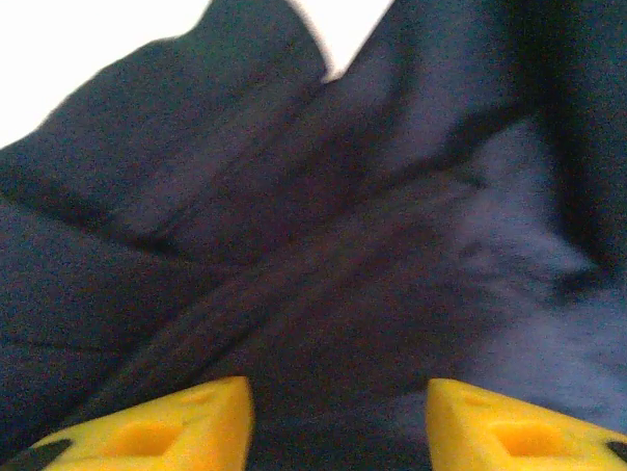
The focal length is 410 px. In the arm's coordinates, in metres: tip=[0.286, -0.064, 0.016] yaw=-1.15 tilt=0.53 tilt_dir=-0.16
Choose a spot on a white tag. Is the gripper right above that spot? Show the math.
White tag: at (339, 23)
Spot straight below the gripper: (318, 377)
Offset right in the picture ≈ 0.001 m
Offset up in the picture ≈ 0.086 m
Picture right, in the arm's axes = (cos(yaw), sin(yaw)) = (cos(-1.15), sin(-1.15)) = (0.408, -0.913)
Picture up, in the arm's axes = (-sin(yaw), cos(yaw)) = (0.913, 0.408)
Move = offset right × picture right + offset up × picture up = 0.001 × (0.408, -0.913) + 0.086 × (0.913, 0.408) = (0.079, 0.034) m
Target = tip + move = (0.286, -0.064) + (0.079, 0.034) = (0.365, -0.030) m
Length of the move = √(0.079² + 0.034²) = 0.086 m
Lined up (within 0.02 m)? 0.086 ≥ 0.02, so no
